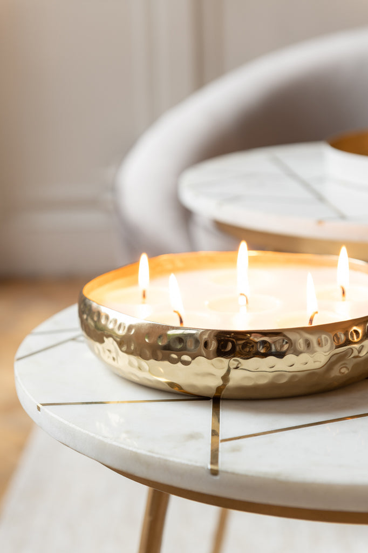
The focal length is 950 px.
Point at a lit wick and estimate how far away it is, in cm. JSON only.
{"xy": [243, 275], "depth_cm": 74.2}
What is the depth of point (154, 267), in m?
0.828
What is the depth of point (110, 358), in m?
0.702
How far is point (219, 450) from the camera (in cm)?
62.7
